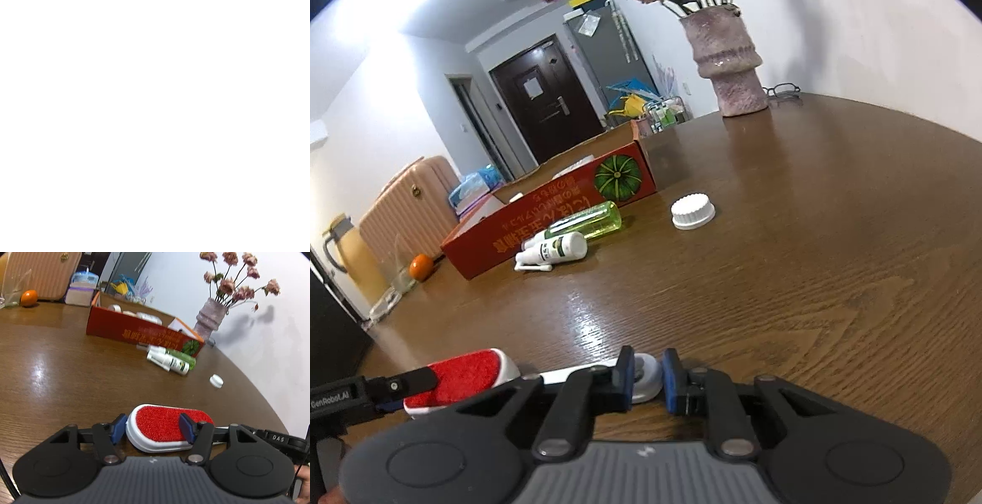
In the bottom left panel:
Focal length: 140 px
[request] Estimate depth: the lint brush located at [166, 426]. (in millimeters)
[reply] Approximately 144mm
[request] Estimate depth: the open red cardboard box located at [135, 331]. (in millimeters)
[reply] Approximately 328mm
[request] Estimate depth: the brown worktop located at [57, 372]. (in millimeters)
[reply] Approximately 183mm
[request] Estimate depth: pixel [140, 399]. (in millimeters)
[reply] Approximately 219mm
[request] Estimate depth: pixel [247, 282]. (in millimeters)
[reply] Approximately 629mm
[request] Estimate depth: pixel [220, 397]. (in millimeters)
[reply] Approximately 338mm
